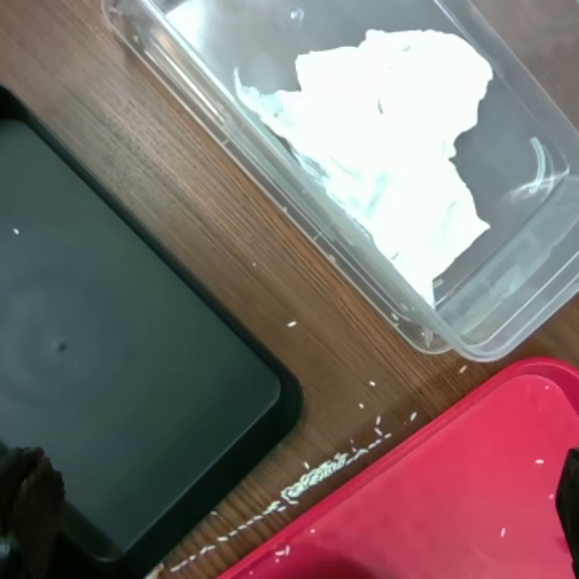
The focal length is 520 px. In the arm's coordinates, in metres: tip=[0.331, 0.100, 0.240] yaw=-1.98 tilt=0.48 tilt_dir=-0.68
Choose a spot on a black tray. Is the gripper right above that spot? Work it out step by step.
Black tray: at (7, 327)
Going straight down, the gripper lands at: (255, 343)
Gap right in the image ≈ -0.153 m
Gap up in the image ≈ 0.010 m
Image right, in the arm's axes = (cos(yaw), sin(yaw)) = (cos(-1.98), sin(-1.98)) = (-0.398, -0.917)
Image up, in the arm's axes = (-sin(yaw), cos(yaw)) = (0.917, -0.398)
Move = gap right × image right + gap up × image up = -0.153 × (-0.398, -0.917) + 0.010 × (0.917, -0.398) = (0.070, 0.136) m
Goal = tip + move = (0.331, 0.100) + (0.070, 0.136) = (0.401, 0.236) m
Distance to move = √(0.070² + 0.136²) = 0.153 m
Lined up (within 0.02 m)? 0.153 ≥ 0.02, so no
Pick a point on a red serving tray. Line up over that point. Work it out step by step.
Red serving tray: at (443, 513)
Going straight down, the gripper lands at: (255, 343)
Gap right in the image ≈ 0.131 m
Gap up in the image ≈ -0.120 m
Image right, in the arm's axes = (cos(yaw), sin(yaw)) = (cos(-1.98), sin(-1.98)) = (-0.398, -0.917)
Image up, in the arm's axes = (-sin(yaw), cos(yaw)) = (0.917, -0.398)
Move = gap right × image right + gap up × image up = 0.131 × (-0.398, -0.917) + (-0.120) × (0.917, -0.398) = (-0.162, -0.072) m
Goal = tip + move = (0.331, 0.100) + (-0.162, -0.072) = (0.169, 0.028) m
Distance to move = √((-0.162)² + (-0.072)²) = 0.177 m
Lined up already (within 0.02 m)? 0.177 ≥ 0.02, so no
